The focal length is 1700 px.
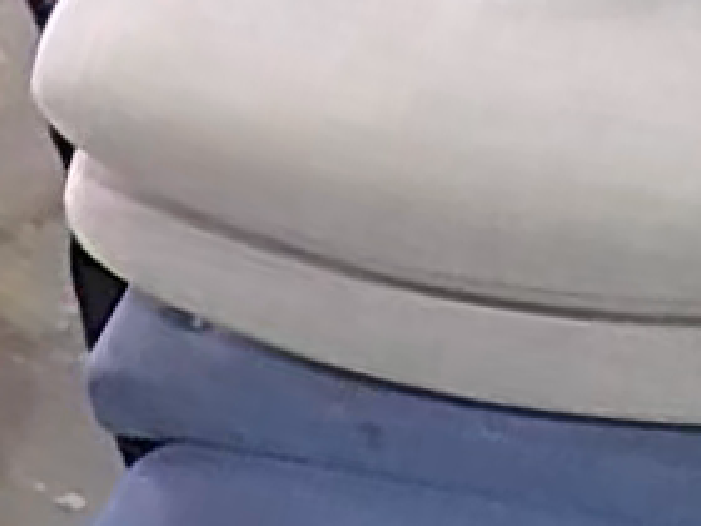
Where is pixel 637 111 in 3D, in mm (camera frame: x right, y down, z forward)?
(108, -57, 638)

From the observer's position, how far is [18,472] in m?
1.800

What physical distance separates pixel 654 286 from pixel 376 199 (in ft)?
0.366

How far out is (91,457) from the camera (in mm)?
1763

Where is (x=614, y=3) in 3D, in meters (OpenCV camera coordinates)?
(0.106, -0.104, 0.685)

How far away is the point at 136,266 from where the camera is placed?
70.5 centimetres

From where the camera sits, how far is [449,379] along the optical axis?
0.681 meters

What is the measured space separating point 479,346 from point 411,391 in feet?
0.133

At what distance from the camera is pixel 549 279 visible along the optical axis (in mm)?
634

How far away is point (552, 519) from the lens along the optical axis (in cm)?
67.5

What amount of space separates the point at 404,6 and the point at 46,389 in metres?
1.238

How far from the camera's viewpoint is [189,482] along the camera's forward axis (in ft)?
2.387

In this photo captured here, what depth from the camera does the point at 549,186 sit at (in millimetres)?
616

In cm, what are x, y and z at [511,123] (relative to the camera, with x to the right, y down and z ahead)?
(5.9, -5.1, 62.2)

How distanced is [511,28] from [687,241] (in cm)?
13.1

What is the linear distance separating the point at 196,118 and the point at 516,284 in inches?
5.62

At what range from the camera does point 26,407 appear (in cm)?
185.3

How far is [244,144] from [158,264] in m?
0.071
